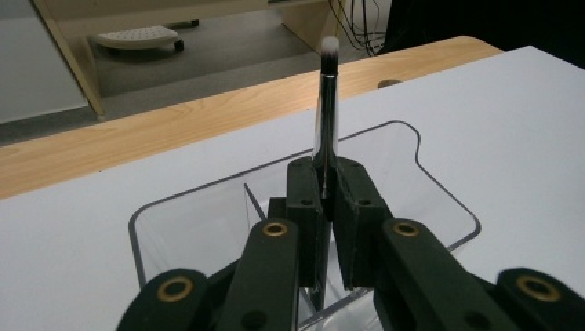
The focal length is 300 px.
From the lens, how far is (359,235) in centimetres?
7.7

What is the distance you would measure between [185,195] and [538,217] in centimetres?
26.8

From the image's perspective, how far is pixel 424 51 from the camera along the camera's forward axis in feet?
1.540

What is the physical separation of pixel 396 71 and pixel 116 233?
0.392 meters

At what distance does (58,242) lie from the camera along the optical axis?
203mm

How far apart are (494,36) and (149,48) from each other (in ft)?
5.390

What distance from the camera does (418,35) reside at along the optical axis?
4.358 ft

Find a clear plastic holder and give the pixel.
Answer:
(442, 200)

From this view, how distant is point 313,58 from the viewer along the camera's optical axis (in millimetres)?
1649

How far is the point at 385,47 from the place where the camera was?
139.1cm

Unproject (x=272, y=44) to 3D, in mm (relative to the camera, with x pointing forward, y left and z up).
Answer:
(1746, 114, 702)

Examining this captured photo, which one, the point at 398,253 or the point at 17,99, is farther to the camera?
the point at 17,99

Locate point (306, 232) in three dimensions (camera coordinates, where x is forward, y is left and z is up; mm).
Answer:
(79, -4, -18)

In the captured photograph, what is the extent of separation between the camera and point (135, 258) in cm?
9.5

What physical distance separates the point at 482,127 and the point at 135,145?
357 mm

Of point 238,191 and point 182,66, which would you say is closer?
point 238,191

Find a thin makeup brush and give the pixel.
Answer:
(329, 104)

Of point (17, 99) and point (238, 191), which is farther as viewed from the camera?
point (17, 99)

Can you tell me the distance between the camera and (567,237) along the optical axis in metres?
0.223
